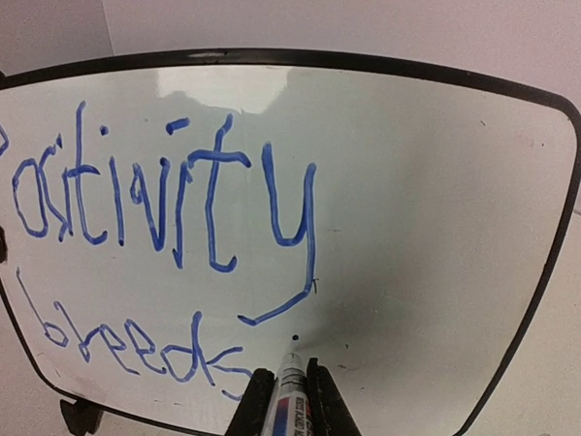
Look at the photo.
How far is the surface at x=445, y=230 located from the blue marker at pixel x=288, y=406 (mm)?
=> 91
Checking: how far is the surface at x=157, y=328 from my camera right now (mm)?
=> 156
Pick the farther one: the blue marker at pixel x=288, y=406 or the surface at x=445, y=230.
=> surface at x=445, y=230
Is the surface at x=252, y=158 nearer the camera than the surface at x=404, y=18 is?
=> yes
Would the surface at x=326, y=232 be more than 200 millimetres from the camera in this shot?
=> no
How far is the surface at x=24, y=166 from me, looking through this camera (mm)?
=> 129
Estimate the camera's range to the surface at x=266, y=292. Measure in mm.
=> 141
